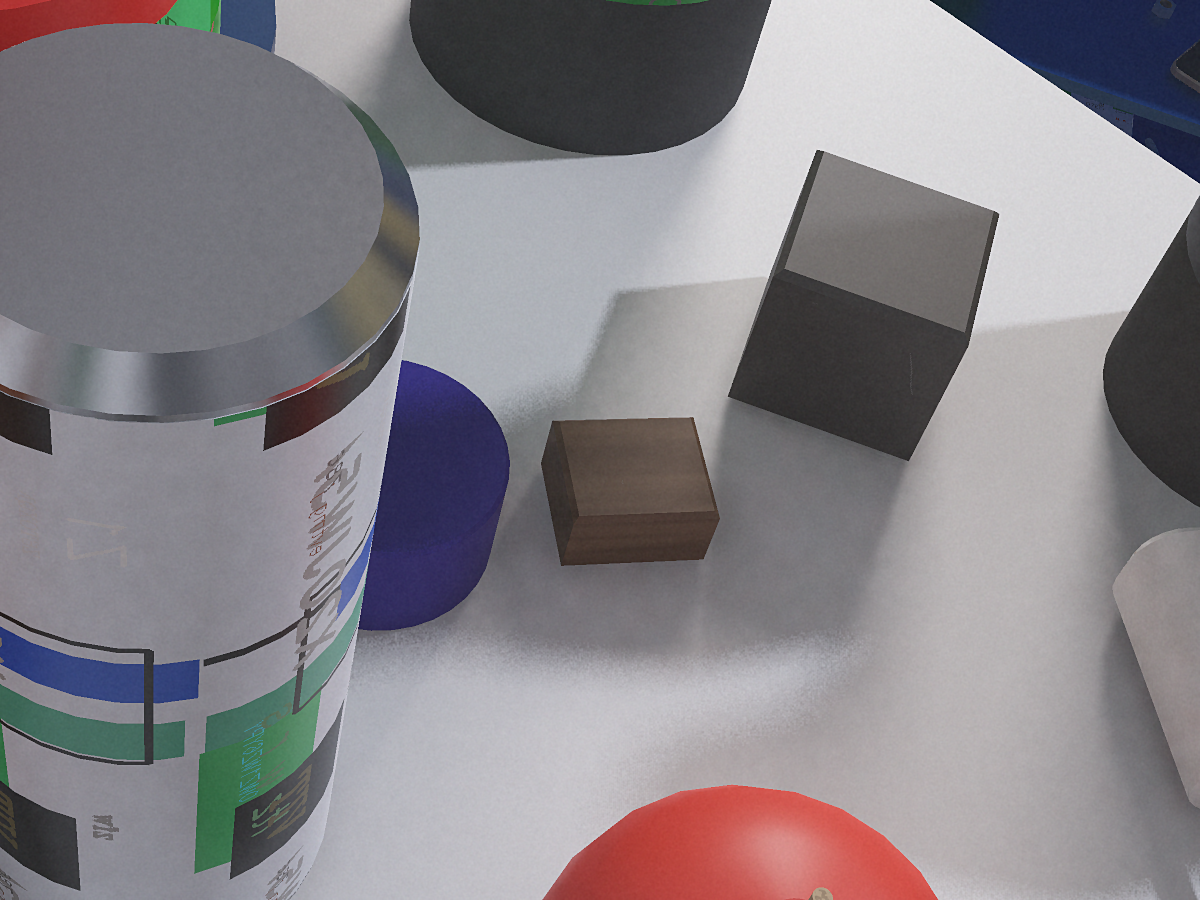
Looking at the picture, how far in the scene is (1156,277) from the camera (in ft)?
1.195

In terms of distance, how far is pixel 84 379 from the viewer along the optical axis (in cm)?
16.8

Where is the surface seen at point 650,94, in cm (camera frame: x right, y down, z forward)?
(1.0, -7.2, 38.3)

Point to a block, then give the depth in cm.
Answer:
(628, 491), 32.2 cm

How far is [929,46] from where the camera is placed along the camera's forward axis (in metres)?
0.438

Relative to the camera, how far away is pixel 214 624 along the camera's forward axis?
0.200 meters

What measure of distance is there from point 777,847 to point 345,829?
0.081m

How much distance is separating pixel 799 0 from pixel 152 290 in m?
0.294

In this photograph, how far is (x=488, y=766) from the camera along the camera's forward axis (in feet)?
0.988

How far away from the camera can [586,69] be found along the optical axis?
1.232ft

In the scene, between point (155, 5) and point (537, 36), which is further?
point (537, 36)

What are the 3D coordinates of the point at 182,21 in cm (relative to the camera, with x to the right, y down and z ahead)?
(-5.2, -5.4, 23.6)

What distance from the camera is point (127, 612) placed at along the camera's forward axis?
0.194 metres

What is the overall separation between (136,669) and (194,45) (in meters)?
0.067

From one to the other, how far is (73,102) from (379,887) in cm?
14.2

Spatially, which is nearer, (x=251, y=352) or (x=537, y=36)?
(x=251, y=352)

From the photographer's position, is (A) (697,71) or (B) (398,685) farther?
(A) (697,71)

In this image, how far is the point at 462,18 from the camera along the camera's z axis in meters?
0.381
